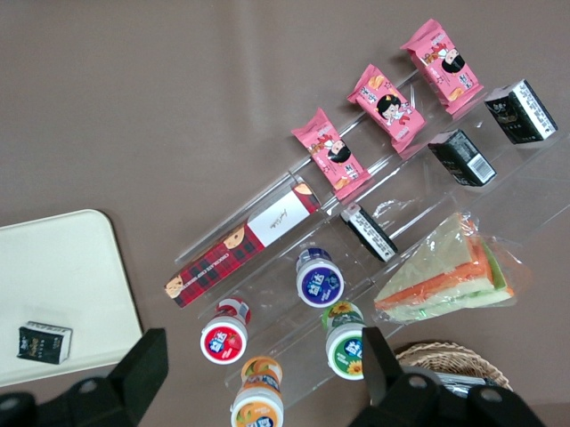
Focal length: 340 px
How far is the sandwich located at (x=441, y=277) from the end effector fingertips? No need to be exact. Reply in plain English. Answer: That's about 250 millimeters.
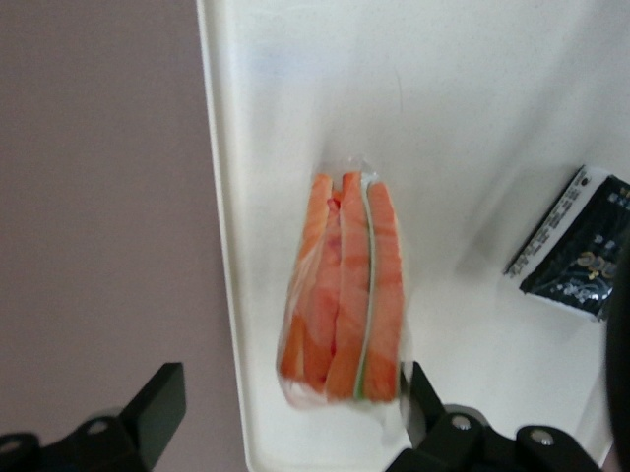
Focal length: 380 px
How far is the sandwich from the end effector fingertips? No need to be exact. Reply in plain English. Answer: That's about 38 millimeters.
